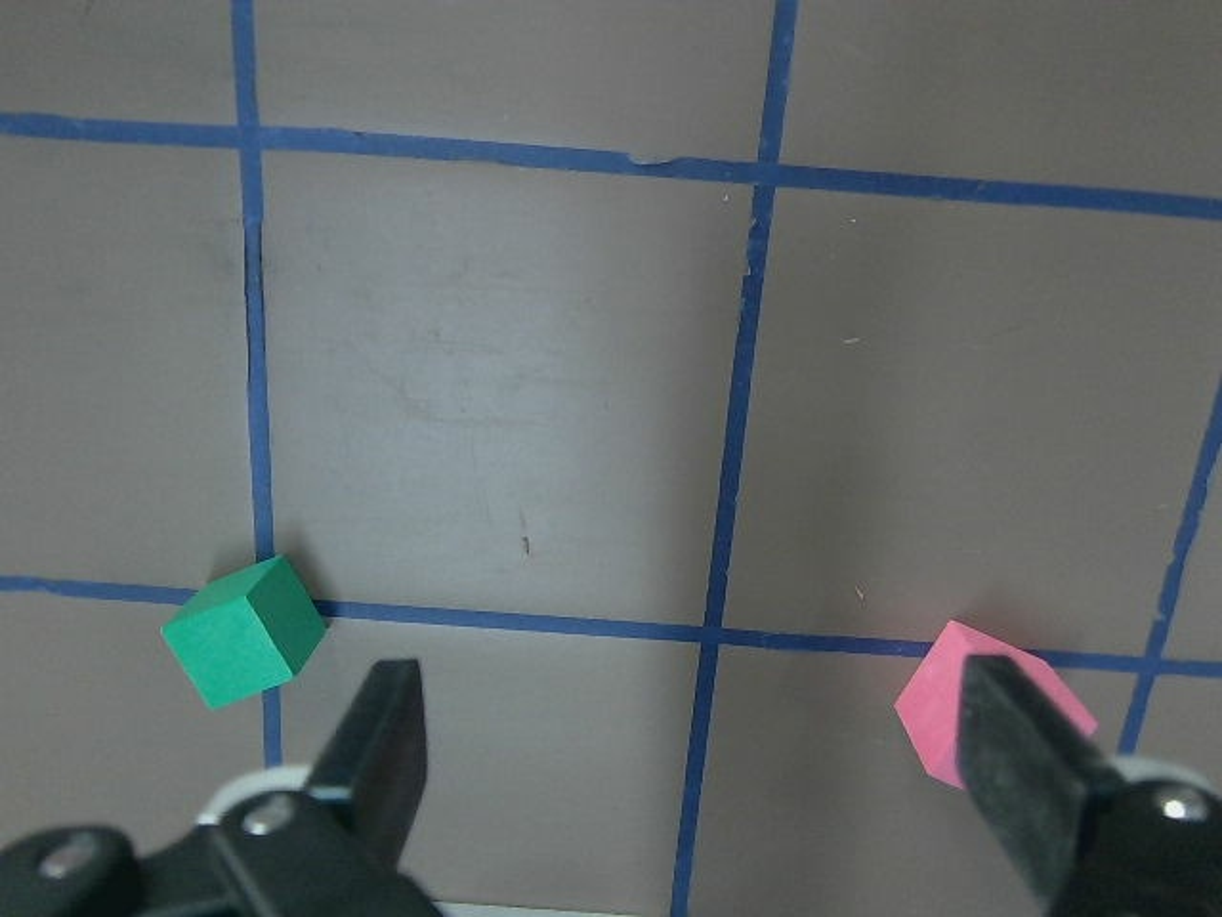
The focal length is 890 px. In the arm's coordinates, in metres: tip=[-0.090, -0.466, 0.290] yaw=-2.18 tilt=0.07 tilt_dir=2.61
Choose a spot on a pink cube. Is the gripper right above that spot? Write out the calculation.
Pink cube: pixel (927, 705)
Where the gripper would land: (659, 373)
Error right in the picture ≈ 0.134 m
Error up in the picture ≈ -0.170 m
Picture right, in the arm's axes = (cos(yaw), sin(yaw)) = (cos(-2.18), sin(-2.18)) = (-0.572, -0.820)
Picture up, in the arm's axes = (-sin(yaw), cos(yaw)) = (0.820, -0.572)
Move = error right × picture right + error up × picture up = 0.134 × (-0.572, -0.820) + (-0.170) × (0.820, -0.572) = (-0.216, -0.013) m
New position = tip + move = (-0.090, -0.466) + (-0.216, -0.013) = (-0.306, -0.479) m
Distance to move = √((-0.216)² + (-0.013)²) = 0.216 m
Lined up (within 0.02 m)? 0.216 ≥ 0.02, so no
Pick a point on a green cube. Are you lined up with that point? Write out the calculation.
Green cube: pixel (249, 631)
Where the gripper would land: (659, 373)
Error right in the picture ≈ -0.198 m
Error up in the picture ≈ -0.113 m
Picture right, in the arm's axes = (cos(yaw), sin(yaw)) = (cos(-2.18), sin(-2.18)) = (-0.572, -0.820)
Picture up, in the arm's axes = (-sin(yaw), cos(yaw)) = (0.820, -0.572)
Move = error right × picture right + error up × picture up = -0.198 × (-0.572, -0.820) + (-0.113) × (0.820, -0.572) = (0.021, 0.227) m
New position = tip + move = (-0.090, -0.466) + (0.021, 0.227) = (-0.069, -0.239) m
Distance to move = √(0.021² + 0.227²) = 0.228 m
Lined up (within 0.02 m)? 0.228 ≥ 0.02, so no
